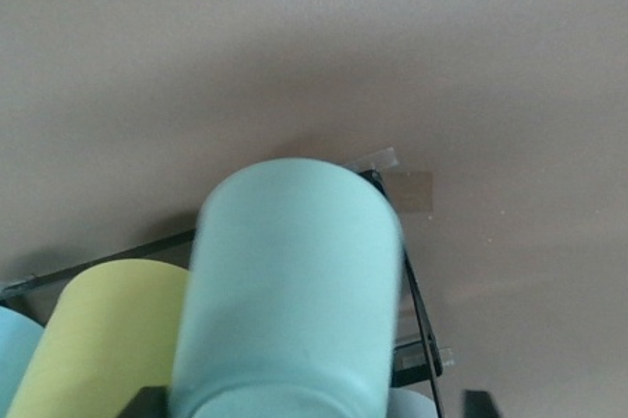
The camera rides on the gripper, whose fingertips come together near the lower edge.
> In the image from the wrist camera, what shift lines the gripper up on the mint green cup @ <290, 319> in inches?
0.3 inches to the left, then 1.3 inches up
